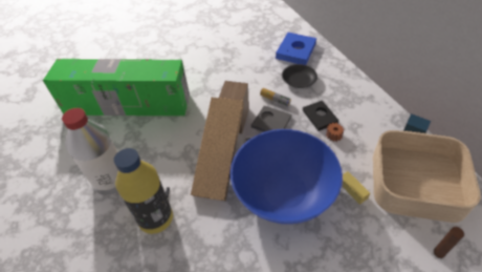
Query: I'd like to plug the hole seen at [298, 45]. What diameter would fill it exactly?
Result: 1.3 inches.
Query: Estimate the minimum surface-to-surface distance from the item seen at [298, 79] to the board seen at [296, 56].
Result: 0.6 inches.
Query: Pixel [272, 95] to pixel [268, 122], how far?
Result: 2.7 inches.
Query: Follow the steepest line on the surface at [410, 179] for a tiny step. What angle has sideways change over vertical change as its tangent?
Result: 90°.
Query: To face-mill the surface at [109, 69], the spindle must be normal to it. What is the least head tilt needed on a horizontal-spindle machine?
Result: 90°.
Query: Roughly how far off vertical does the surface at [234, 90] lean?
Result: 90°.
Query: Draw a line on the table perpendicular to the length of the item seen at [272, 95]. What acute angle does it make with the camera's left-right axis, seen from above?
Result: 53°.
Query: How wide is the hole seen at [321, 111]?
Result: 0.9 inches.
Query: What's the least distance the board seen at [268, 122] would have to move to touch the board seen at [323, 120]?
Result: 1.1 inches.
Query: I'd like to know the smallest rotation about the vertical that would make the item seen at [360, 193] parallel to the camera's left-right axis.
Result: 58°.
